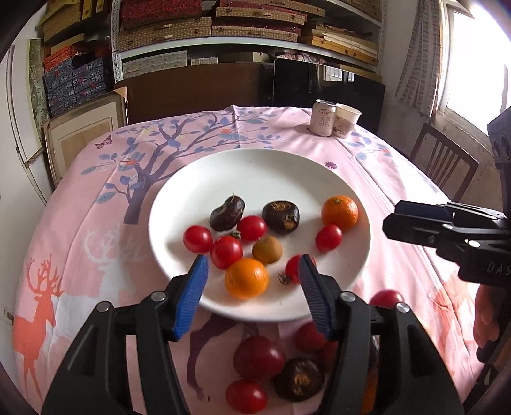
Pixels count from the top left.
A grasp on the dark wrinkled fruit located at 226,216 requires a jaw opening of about 0.026 m.
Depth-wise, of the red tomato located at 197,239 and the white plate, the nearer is the red tomato.
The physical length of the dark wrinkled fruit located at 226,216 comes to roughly 0.044 m.
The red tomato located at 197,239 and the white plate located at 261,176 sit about 0.157 m from each other.
